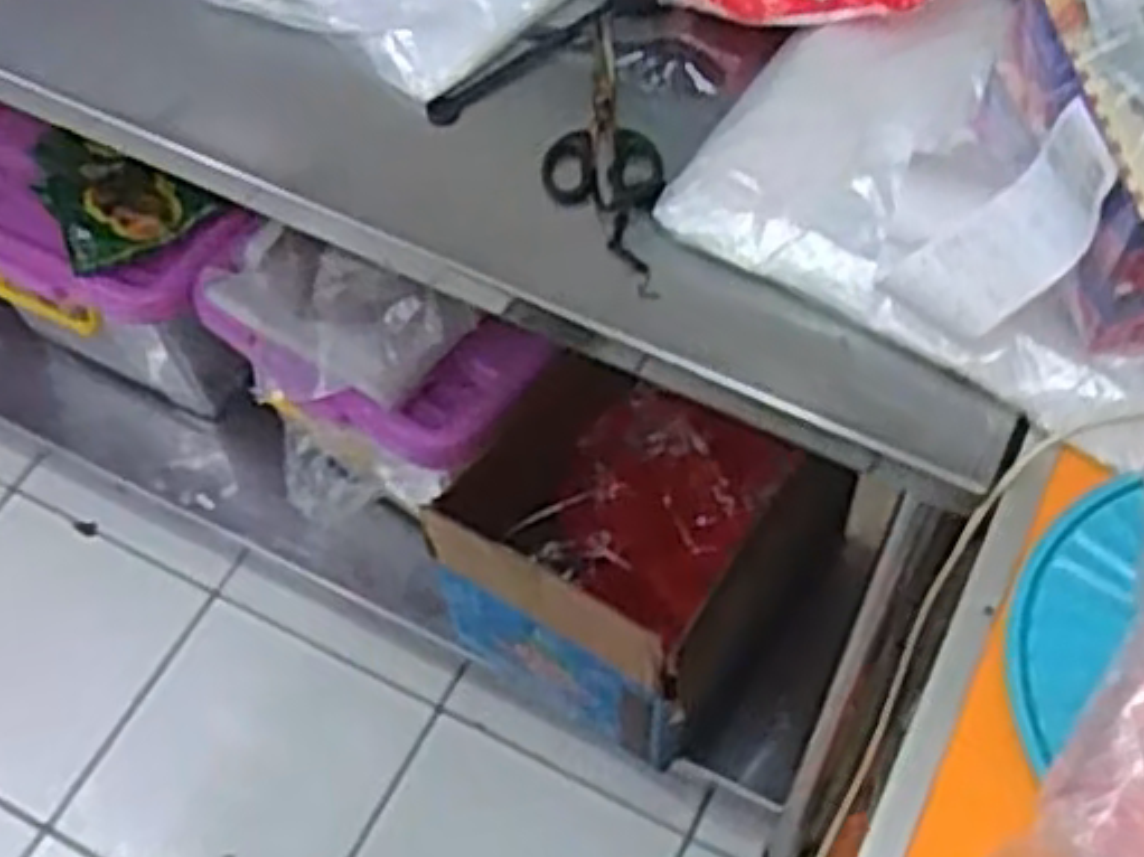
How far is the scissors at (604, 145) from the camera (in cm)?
87.9
